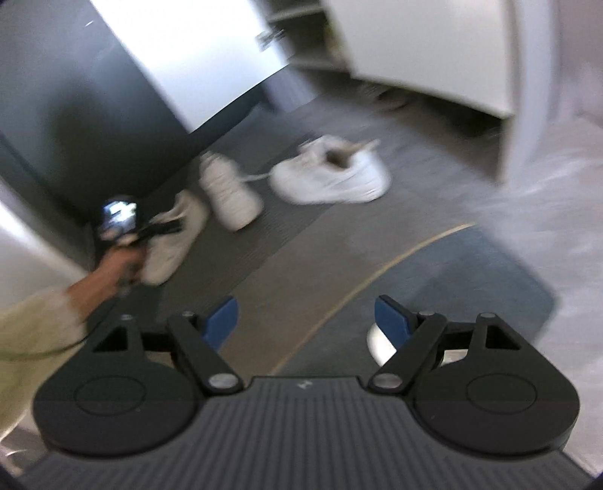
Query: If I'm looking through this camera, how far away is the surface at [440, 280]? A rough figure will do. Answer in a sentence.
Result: It's roughly 40 centimeters from the lens.
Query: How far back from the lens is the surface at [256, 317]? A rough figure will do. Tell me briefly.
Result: 52 centimeters, roughly.
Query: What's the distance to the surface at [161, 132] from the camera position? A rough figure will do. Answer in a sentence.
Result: The depth is 87 centimeters.
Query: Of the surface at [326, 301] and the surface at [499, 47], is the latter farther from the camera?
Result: No.
